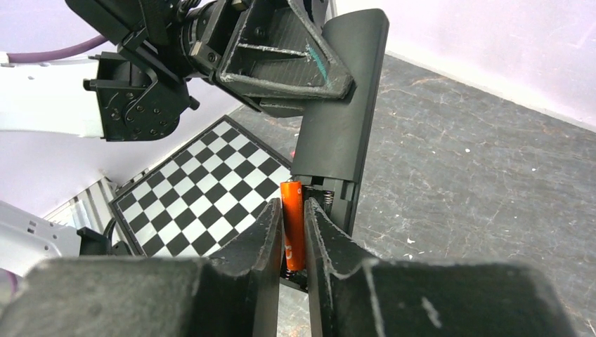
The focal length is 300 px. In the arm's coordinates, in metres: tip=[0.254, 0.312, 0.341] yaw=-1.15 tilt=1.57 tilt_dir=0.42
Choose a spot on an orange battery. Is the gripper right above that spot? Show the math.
Orange battery: at (292, 217)
Going straight down, the gripper lands at: (293, 203)
Offset right in the picture ≈ 0.000 m
Offset up in the picture ≈ -0.010 m
Picture right, in the arm's axes = (cos(yaw), sin(yaw)) = (cos(-1.15), sin(-1.15)) = (0.408, -0.913)
Picture up, in the arm's axes = (-sin(yaw), cos(yaw)) = (0.913, 0.408)
Move = offset right × picture right + offset up × picture up = 0.000 × (0.408, -0.913) + (-0.010) × (0.913, 0.408) = (-0.009, -0.004) m
New position = tip + move = (0.254, 0.312) + (-0.009, -0.004) = (0.245, 0.308) m
Distance to move = √((-0.009)² + (-0.004)²) = 0.010 m
Lined up (within 0.02 m)? 0.010 < 0.02, so yes
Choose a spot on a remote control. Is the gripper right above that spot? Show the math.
Remote control: at (344, 119)
Going straight down, the gripper lands at: (293, 203)
Offset right in the picture ≈ 0.030 m
Offset up in the picture ≈ 0.035 m
Picture right, in the arm's axes = (cos(yaw), sin(yaw)) = (cos(-1.15), sin(-1.15)) = (0.408, -0.913)
Picture up, in the arm's axes = (-sin(yaw), cos(yaw)) = (0.913, 0.408)
Move = offset right × picture right + offset up × picture up = 0.030 × (0.408, -0.913) + 0.035 × (0.913, 0.408) = (0.044, -0.013) m
New position = tip + move = (0.254, 0.312) + (0.044, -0.013) = (0.298, 0.299) m
Distance to move = √(0.044² + (-0.013)²) = 0.046 m
Lined up (within 0.02 m)? 0.046 ≥ 0.02, so no
